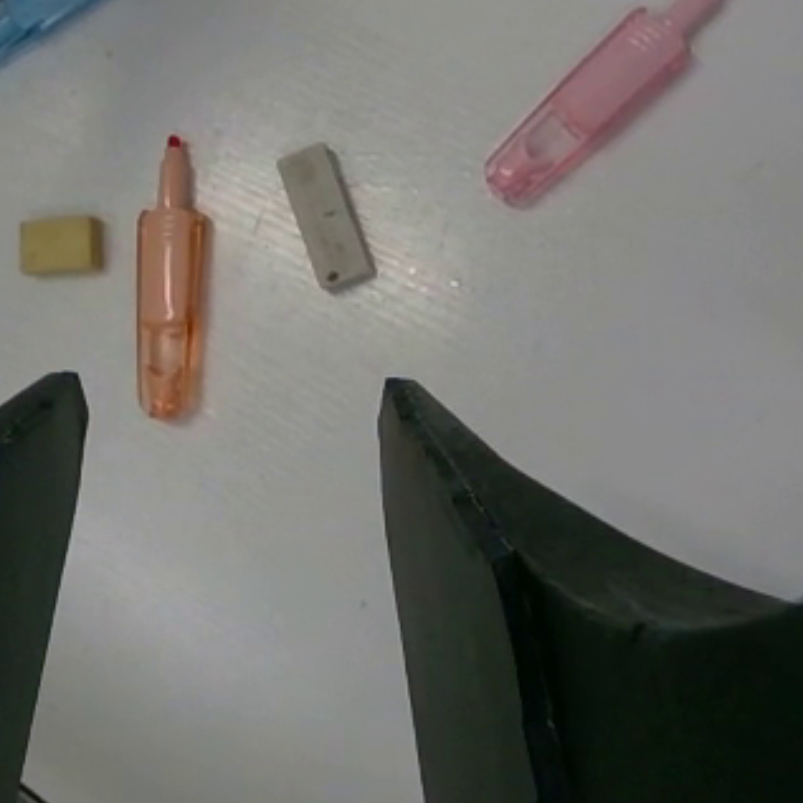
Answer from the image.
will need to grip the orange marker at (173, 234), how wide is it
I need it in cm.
about 2.6 cm
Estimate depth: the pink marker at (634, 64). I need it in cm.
about 35.3 cm
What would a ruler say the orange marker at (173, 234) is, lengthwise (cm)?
about 11.4 cm
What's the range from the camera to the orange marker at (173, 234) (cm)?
about 39.4 cm
